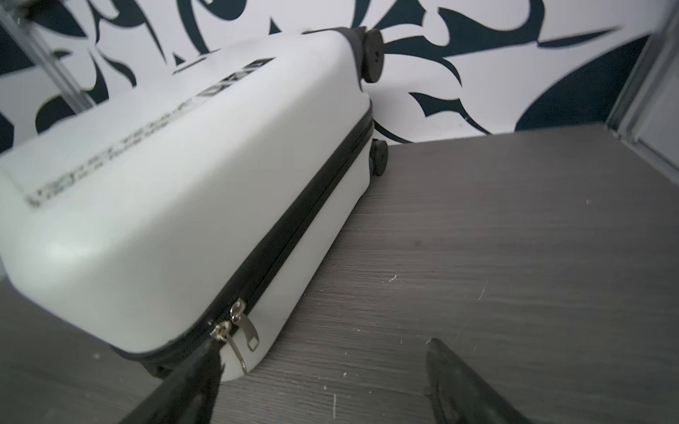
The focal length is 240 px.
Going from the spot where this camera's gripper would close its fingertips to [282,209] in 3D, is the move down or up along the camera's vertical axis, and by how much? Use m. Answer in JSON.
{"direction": "up", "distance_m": 0.053}

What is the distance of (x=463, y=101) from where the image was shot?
456mm

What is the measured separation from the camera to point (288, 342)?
0.258m

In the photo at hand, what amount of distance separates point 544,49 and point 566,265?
34.1 cm

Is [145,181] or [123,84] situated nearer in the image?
[145,181]

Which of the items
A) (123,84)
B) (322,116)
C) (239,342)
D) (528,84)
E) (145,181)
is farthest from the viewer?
(123,84)

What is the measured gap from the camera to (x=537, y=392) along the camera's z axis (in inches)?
7.31

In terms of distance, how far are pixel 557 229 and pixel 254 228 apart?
0.344 metres

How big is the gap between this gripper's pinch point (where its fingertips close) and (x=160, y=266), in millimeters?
107

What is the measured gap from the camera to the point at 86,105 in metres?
0.655

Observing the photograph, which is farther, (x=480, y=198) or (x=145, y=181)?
(x=480, y=198)

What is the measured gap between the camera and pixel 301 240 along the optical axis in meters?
0.241

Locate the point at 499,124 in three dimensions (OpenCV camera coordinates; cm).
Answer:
(34.0, -16.2, 46.5)

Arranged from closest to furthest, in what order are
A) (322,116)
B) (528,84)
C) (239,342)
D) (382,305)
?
(239,342), (322,116), (382,305), (528,84)

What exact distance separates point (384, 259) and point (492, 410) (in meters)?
0.249

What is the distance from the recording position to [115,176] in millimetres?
140

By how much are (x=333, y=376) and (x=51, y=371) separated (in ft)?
1.211

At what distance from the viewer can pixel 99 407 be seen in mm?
257

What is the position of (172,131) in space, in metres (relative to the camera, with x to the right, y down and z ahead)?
(-0.106, -0.053, 0.163)

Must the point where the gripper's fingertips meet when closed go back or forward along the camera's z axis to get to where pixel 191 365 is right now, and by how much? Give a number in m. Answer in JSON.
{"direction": "back", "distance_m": 0.023}

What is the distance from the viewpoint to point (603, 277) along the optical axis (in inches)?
9.19

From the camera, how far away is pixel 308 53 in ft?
0.755

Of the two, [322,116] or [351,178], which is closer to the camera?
[322,116]

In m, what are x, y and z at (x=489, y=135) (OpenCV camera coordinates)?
(0.311, -0.138, 0.451)

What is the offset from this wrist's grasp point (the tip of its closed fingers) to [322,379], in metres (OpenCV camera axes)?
(-0.002, 0.097, 0.132)

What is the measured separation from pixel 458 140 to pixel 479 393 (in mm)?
487

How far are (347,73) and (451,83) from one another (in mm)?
291
